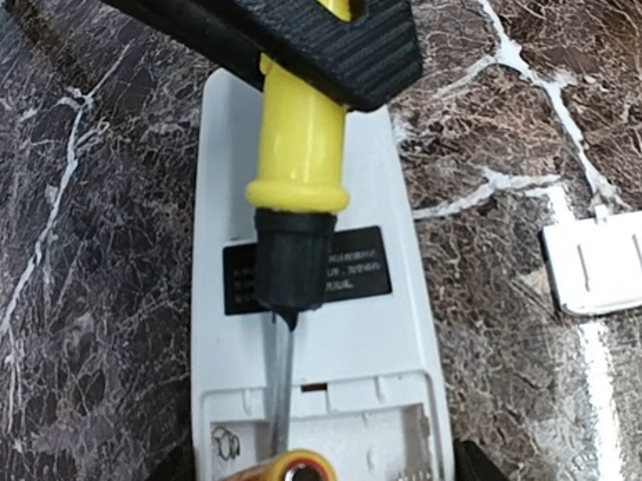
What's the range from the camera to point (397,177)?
~4.6 inches
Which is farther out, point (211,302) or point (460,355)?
point (460,355)
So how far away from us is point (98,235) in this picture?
~7.6 inches
